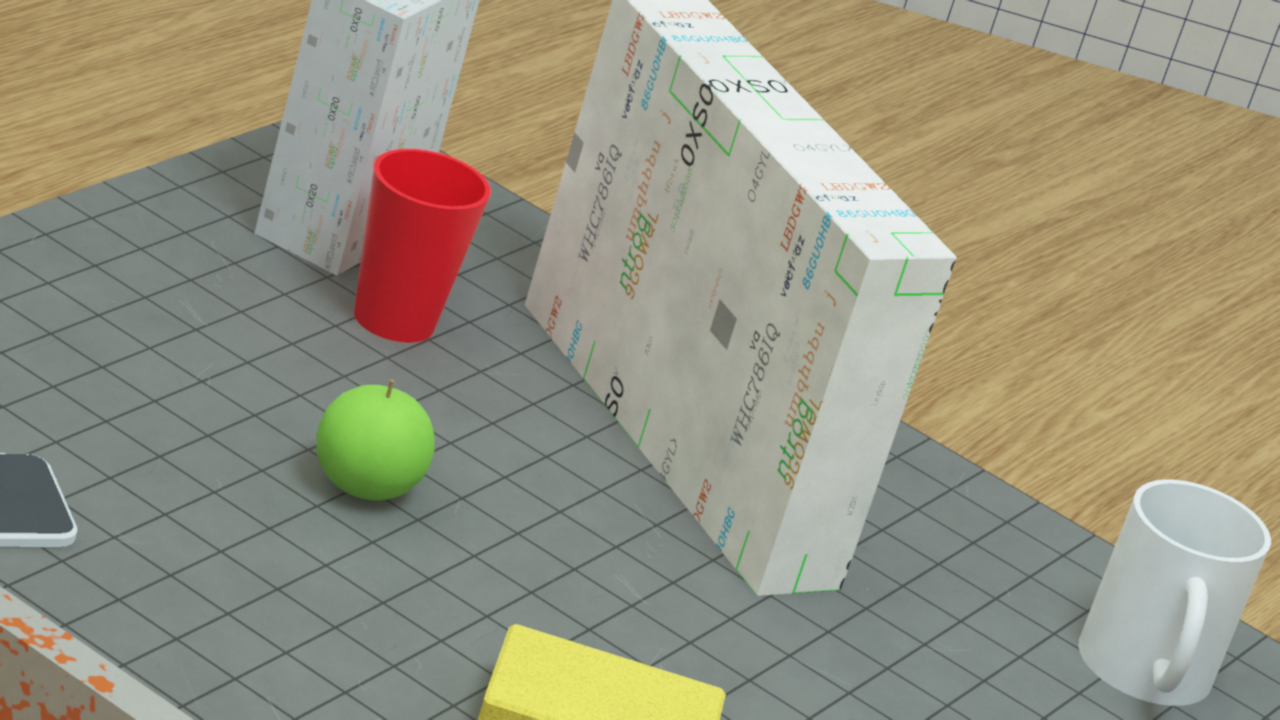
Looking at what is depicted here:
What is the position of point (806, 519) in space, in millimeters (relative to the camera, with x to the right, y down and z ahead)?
(88, 84, 2028)

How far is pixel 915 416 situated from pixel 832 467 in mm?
1681

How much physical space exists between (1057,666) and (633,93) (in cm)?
39.6

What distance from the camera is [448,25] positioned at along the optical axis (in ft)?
7.23

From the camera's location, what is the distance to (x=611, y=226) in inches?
85.17

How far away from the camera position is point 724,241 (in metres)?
2.06

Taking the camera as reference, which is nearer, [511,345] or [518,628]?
[518,628]

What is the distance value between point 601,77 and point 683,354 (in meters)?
0.18

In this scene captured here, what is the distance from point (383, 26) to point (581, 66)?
6.647 ft

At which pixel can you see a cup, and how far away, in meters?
(415,240), 2.136 meters

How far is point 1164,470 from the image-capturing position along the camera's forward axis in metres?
3.73

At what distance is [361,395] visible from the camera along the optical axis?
2.00m

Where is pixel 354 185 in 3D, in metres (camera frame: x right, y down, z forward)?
(-0.164, -0.100, 2.196)

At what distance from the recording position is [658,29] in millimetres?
2116

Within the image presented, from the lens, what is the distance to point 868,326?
6.460 feet

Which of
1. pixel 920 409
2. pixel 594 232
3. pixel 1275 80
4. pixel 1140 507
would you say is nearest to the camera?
pixel 1140 507

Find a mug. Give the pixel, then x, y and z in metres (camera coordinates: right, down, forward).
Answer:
(1173, 592), at (0.282, 0.123, 2.025)

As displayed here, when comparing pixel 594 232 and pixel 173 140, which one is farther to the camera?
pixel 173 140

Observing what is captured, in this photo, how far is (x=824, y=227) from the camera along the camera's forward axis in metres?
1.98
